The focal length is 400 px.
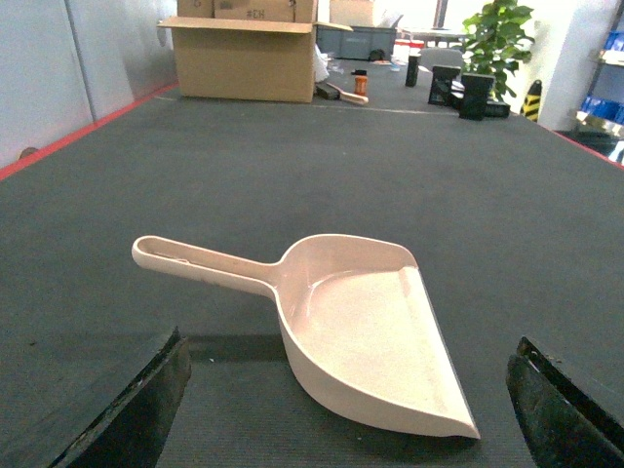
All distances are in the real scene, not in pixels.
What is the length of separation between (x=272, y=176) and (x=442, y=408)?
55.5cm

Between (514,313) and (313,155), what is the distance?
1.913ft

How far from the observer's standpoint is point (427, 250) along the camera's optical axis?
1.807 feet

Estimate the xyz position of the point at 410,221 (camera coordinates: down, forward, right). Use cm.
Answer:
(-3.5, 62.9, 14.3)

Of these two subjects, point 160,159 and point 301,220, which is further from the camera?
point 160,159

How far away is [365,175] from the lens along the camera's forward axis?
798 mm

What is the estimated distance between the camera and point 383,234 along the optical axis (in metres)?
0.59

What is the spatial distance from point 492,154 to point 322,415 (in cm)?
86.0

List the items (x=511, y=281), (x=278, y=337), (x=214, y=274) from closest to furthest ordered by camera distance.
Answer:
(x=214, y=274) → (x=278, y=337) → (x=511, y=281)

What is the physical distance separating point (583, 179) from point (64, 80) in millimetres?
1217

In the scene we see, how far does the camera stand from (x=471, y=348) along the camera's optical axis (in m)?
0.39

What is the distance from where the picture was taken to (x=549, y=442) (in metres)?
0.08

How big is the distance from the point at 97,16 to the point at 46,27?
0.23 metres

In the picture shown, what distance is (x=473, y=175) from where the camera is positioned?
84.0 centimetres

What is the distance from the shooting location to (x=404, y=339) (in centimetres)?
38.6

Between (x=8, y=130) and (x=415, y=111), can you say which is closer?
(x=8, y=130)

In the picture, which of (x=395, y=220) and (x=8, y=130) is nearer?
(x=395, y=220)

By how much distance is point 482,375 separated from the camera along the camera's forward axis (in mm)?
355

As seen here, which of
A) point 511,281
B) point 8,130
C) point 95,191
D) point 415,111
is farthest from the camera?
point 415,111

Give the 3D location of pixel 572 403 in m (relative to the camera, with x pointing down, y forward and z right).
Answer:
(0.032, 0.077, 0.050)

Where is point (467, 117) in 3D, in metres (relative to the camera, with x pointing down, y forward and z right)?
(-0.417, 1.287, 0.481)

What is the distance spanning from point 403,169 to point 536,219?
291mm

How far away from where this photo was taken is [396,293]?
17.64 inches
